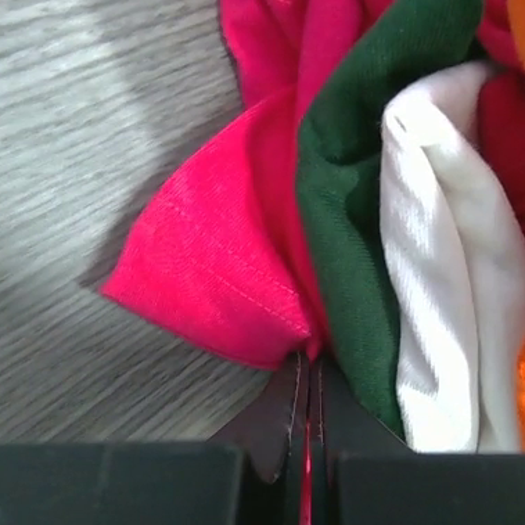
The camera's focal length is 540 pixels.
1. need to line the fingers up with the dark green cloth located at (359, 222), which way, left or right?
Hmm, right.
